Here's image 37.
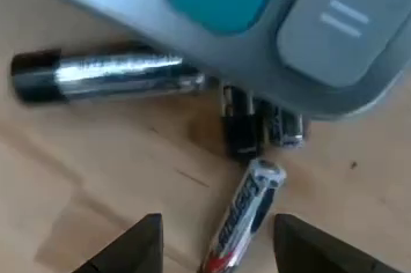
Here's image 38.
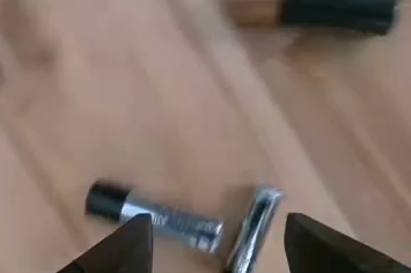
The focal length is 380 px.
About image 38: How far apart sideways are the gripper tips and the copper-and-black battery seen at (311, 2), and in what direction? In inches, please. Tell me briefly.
For the copper-and-black battery seen at (311, 2): 1.0 in right.
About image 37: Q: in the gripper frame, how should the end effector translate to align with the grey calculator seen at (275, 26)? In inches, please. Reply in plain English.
0.2 in right and 2.2 in up to line up with the grey calculator seen at (275, 26).
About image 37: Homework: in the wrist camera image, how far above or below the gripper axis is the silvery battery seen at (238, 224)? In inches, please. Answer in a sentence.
Go 0.2 in up.
